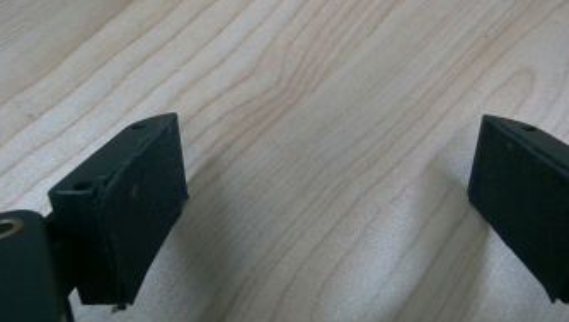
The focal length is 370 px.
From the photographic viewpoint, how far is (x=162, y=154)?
0.272 ft

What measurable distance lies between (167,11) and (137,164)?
0.08 meters

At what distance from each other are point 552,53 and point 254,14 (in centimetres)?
10.2

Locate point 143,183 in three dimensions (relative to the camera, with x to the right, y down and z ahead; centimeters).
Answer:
(-2.8, 0.4, 7.5)

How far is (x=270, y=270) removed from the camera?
3.74 inches

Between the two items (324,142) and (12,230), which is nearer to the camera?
(12,230)

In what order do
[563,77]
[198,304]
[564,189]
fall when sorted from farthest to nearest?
1. [563,77]
2. [198,304]
3. [564,189]

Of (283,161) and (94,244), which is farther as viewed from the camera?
(283,161)

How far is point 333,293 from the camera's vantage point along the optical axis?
92mm

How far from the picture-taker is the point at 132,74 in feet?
0.39

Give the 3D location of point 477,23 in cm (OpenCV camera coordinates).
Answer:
(6.7, -4.8, 12.3)

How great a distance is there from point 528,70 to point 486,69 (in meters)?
0.01

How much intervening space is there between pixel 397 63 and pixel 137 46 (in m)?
0.09

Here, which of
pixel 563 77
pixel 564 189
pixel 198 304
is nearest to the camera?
pixel 564 189

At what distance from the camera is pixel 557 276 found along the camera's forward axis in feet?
0.21

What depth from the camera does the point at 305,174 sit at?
0.342ft

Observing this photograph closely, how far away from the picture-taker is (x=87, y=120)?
113mm

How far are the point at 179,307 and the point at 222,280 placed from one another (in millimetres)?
12

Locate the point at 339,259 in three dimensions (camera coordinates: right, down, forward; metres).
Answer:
(0.014, 0.025, 0.095)

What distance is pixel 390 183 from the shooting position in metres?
0.10

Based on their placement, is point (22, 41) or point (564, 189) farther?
point (22, 41)

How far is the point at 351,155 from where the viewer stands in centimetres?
10.6
